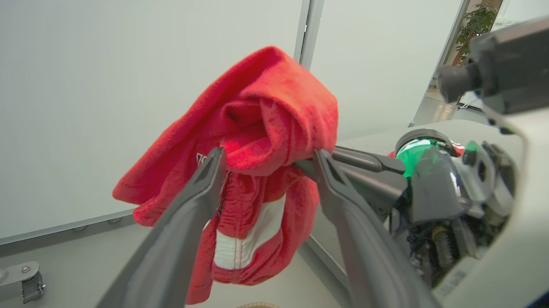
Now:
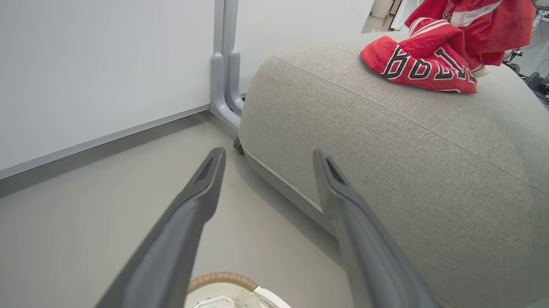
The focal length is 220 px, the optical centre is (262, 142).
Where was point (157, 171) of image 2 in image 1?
hidden
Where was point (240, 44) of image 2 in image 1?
hidden
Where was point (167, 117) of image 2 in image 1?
hidden
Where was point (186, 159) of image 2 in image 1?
hidden
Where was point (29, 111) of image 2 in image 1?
hidden
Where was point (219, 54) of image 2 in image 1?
hidden
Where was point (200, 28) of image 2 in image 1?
hidden
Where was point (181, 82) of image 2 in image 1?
hidden
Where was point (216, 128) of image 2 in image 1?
hidden
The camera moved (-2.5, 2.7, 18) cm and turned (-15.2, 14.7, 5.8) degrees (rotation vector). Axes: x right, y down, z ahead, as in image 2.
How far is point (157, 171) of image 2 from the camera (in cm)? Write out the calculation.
Same point in image 1: hidden, so can't triangulate
Estimated depth ≈ 54.0 cm
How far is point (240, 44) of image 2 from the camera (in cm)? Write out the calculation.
Same point in image 1: hidden, so can't triangulate
Estimated depth ≈ 65.3 cm
